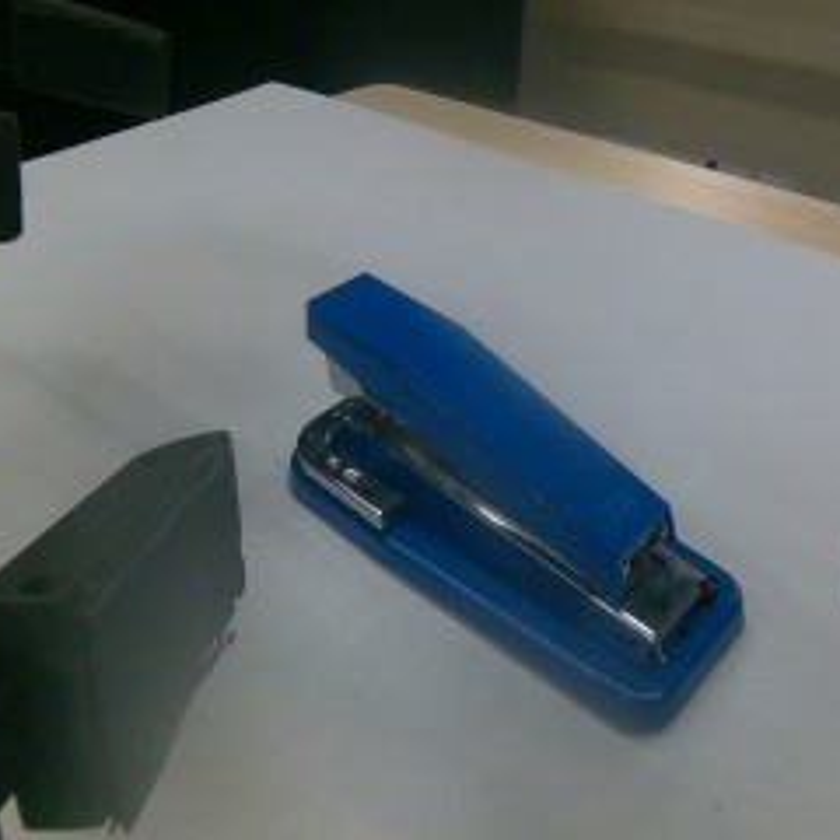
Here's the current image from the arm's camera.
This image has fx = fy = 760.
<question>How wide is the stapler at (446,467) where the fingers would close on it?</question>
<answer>5.9 cm</answer>
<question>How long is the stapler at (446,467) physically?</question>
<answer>12.8 cm</answer>
